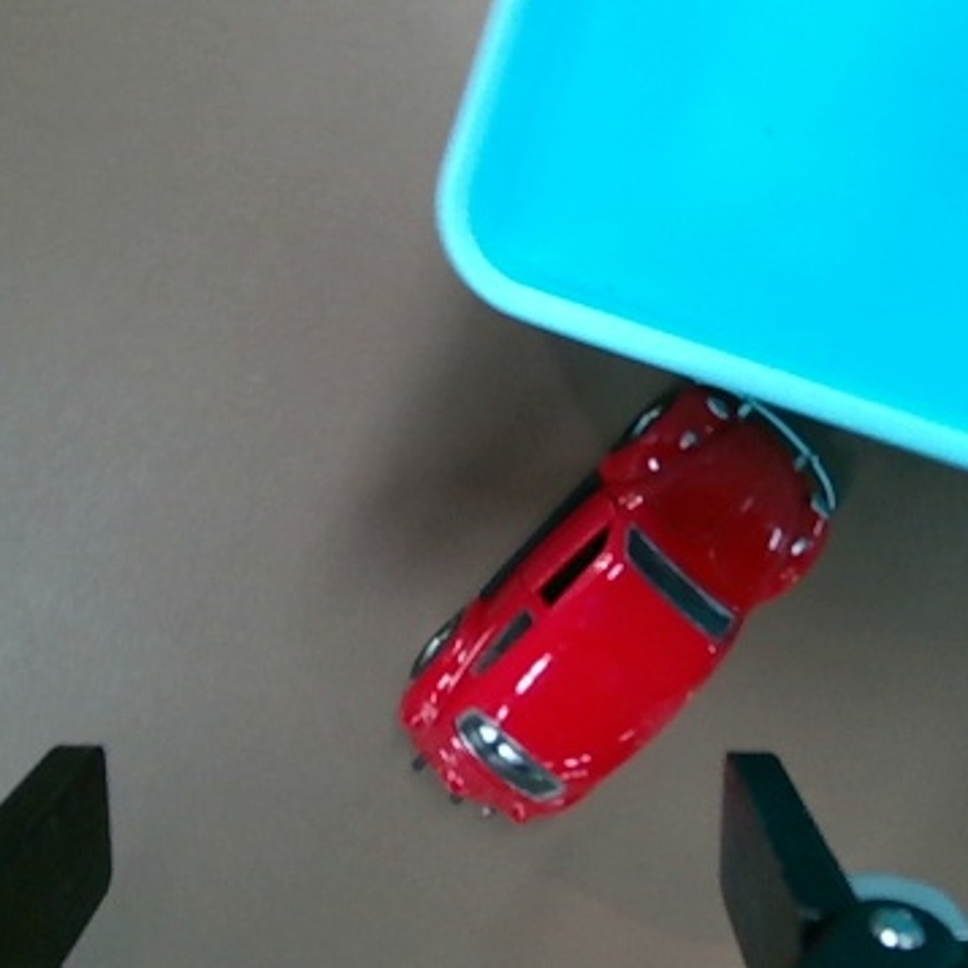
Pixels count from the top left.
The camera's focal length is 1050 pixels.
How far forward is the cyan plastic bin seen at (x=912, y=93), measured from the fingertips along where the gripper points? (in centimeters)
8.7 centimeters.
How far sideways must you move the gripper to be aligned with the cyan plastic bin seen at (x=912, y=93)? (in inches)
Right: 4.2 inches.
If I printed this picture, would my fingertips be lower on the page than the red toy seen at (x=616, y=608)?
Yes.
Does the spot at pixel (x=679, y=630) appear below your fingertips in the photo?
No.
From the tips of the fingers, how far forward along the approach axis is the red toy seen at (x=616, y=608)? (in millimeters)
54 millimeters.
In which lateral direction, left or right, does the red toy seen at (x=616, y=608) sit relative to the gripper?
Right.
